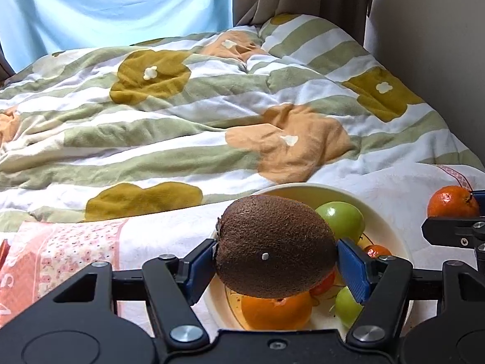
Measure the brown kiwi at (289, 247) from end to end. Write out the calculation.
Actual size ≈ 5.3 cm
Edge pixels: (217, 243), (336, 250)
Size in pixels = √((336 - 217)² + (250 - 243)²) = 119 px
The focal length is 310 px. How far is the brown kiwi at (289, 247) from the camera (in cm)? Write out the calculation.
Depth = focal length × actual size / size in pixels = 310 × 5.3 / 119 = 13.8 cm
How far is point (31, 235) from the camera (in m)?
0.307
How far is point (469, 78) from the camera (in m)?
0.840
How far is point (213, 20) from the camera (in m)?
1.297
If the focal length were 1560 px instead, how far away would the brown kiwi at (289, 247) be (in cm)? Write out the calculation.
Depth = focal length × actual size / size in pixels = 1560 × 5.3 / 119 = 69.5 cm
